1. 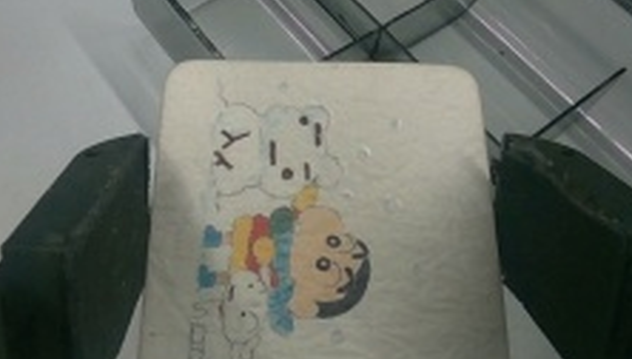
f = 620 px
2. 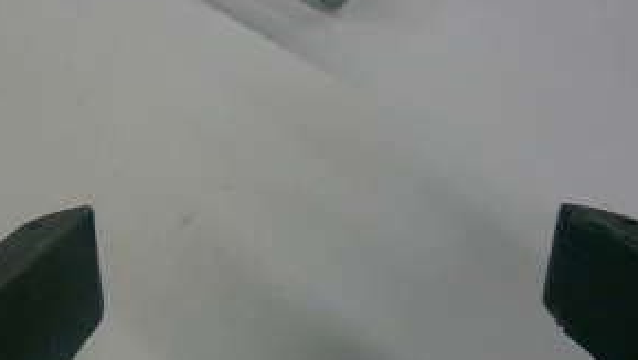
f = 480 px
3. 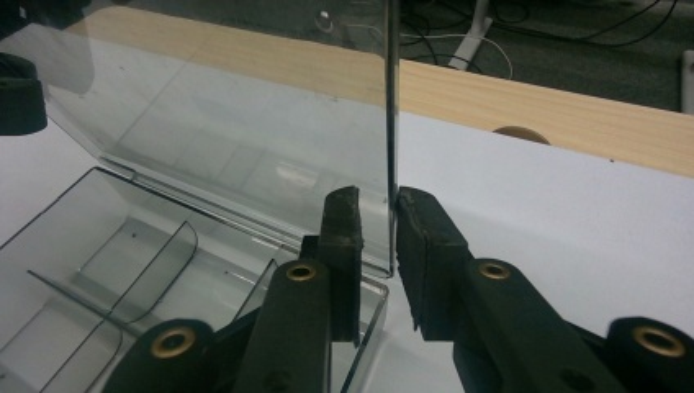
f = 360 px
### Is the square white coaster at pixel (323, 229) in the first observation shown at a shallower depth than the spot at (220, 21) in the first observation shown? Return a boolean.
true

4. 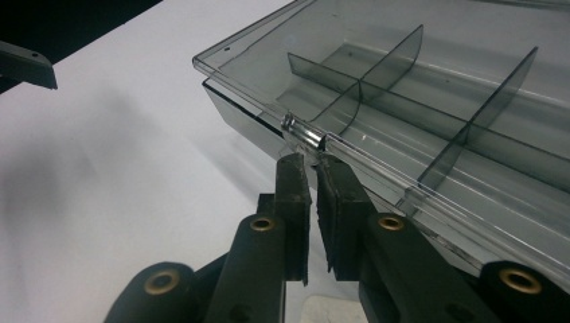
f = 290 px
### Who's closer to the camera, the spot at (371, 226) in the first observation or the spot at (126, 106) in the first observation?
the spot at (371, 226) in the first observation

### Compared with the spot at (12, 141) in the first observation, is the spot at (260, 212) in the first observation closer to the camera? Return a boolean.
true

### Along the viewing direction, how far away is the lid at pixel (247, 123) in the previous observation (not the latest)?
approximately 0.100 m

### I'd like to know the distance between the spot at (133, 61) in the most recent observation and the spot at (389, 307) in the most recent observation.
approximately 0.348 m

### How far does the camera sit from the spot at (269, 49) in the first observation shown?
approximately 0.224 m

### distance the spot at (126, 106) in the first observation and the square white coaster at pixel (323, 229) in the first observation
approximately 0.138 m

